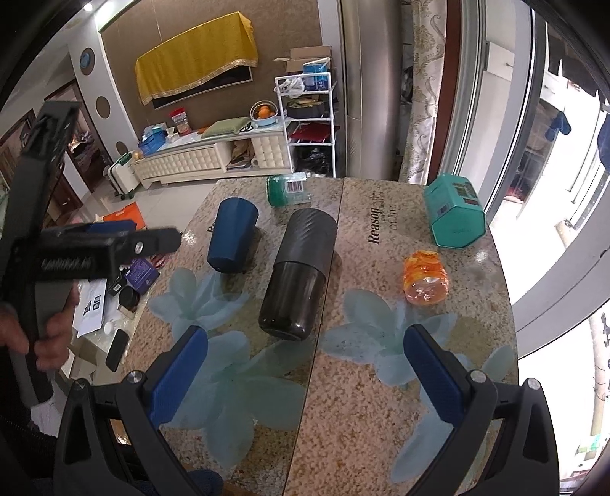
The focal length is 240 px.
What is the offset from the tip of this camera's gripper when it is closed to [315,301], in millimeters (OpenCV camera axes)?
(9, 17, 162)

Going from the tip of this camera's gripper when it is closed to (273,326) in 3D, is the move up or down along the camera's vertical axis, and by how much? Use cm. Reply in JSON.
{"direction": "down", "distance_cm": 4.3}

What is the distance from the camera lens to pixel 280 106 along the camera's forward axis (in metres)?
1.20

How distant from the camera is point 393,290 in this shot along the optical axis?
1.093ft

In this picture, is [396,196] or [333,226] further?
[396,196]

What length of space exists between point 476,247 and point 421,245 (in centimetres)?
12.2

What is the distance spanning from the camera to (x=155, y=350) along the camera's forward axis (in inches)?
12.20

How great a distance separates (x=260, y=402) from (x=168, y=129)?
2.41m

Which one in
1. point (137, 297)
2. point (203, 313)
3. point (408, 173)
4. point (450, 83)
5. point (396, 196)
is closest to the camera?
point (203, 313)

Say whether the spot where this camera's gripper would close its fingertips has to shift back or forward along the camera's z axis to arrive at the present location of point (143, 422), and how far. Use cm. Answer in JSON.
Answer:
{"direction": "back", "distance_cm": 8.4}

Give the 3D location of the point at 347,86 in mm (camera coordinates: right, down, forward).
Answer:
(238, -1024, 1103)

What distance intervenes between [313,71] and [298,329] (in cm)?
137.2

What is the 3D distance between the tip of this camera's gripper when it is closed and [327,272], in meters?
0.19

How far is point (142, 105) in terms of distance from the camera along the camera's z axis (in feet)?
5.01

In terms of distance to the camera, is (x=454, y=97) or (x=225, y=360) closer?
(x=225, y=360)

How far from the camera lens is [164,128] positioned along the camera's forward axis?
1731 mm

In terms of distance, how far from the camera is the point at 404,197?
450 millimetres

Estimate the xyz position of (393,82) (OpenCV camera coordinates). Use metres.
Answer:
(0.494, -1.011, 0.992)

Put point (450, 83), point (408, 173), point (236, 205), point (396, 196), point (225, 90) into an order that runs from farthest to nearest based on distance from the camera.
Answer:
point (225, 90) > point (408, 173) > point (450, 83) > point (396, 196) > point (236, 205)

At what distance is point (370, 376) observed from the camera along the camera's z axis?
0.871ft

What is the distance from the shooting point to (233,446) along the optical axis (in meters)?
0.22

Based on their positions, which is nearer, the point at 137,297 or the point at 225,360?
the point at 225,360

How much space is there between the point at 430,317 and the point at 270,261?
27.1cm

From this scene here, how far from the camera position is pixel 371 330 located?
0.30 m

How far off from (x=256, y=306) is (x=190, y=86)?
6.560ft

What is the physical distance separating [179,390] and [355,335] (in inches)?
10.22

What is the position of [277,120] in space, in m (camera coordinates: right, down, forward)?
(-0.221, -1.031, 1.514)
